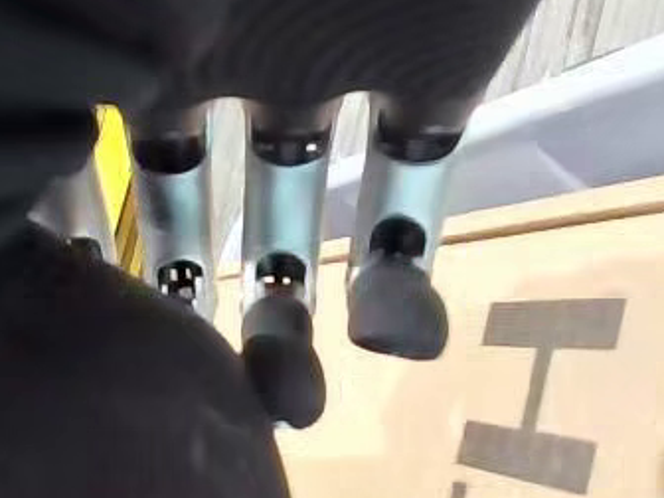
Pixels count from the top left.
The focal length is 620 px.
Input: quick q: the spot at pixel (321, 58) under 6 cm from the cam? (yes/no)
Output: No.
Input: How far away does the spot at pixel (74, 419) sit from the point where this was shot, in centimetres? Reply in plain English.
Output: From the viewpoint of this photo, the spot at pixel (74, 419) is 5.8 cm away.
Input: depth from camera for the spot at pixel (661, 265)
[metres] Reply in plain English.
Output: The distance between the lens and the spot at pixel (661, 265) is 0.165 m.
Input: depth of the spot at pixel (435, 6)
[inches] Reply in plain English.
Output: Measured from the camera, the spot at pixel (435, 6) is 3.3 in away.
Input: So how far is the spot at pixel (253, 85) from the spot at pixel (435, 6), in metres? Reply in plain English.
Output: The spot at pixel (253, 85) and the spot at pixel (435, 6) are 0.024 m apart.
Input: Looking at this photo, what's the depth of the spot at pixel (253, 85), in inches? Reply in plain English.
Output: The z-distance from the camera to the spot at pixel (253, 85) is 3.6 in.
